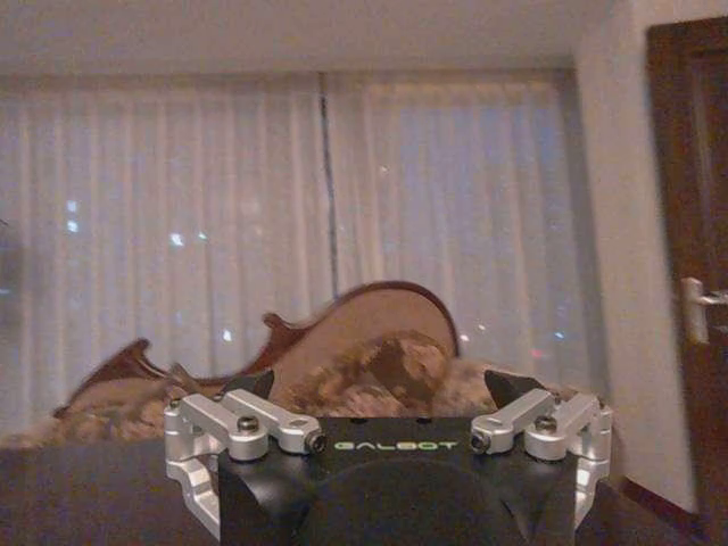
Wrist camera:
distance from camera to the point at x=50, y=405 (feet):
7.9
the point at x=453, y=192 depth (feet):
9.0
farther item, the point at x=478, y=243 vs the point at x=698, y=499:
point at x=478, y=243
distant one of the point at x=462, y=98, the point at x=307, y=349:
point at x=462, y=98
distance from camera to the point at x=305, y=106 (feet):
8.8
